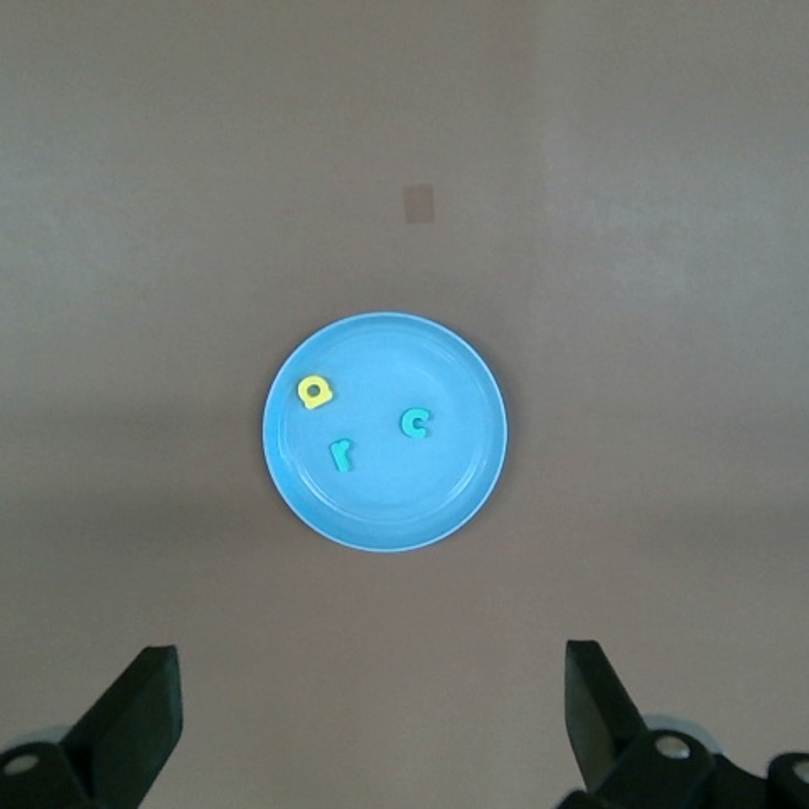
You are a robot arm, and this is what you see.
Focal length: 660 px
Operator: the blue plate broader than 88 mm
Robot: Yes
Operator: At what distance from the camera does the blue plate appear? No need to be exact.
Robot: 545 mm
